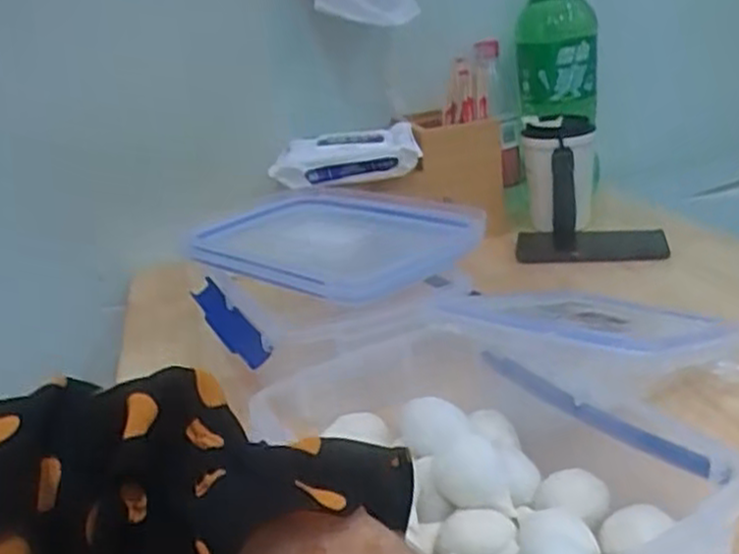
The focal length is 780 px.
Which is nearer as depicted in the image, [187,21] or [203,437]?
[203,437]

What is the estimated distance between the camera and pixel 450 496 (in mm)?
452

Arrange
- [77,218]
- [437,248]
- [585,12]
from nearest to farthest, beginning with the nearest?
[437,248] → [77,218] → [585,12]

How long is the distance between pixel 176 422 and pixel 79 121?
0.519 metres

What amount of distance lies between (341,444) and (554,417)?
298 millimetres

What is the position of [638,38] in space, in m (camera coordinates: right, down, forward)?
(0.344, -0.305, 1.004)

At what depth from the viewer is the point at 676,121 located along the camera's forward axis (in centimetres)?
111.2

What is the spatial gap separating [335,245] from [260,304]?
0.280 ft

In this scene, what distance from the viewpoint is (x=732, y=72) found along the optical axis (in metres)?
1.124

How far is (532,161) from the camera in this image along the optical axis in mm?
932

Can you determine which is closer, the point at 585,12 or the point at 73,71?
the point at 73,71

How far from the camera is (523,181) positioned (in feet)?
3.330

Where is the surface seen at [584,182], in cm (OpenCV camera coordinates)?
(25.8, -11.4, 94.0)

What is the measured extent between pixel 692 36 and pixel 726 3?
0.230ft

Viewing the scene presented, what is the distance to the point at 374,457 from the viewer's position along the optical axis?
0.881ft

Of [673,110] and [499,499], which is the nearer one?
[499,499]

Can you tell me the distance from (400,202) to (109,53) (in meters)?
0.313

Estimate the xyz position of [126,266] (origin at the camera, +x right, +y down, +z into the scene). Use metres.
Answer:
(-0.280, -0.012, 0.901)

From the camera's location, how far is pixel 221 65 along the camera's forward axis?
519 mm

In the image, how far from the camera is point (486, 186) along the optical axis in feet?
3.215

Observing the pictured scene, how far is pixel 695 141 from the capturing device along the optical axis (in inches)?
44.91

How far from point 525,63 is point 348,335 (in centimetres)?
50.6

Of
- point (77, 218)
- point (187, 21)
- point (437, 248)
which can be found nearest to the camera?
point (187, 21)
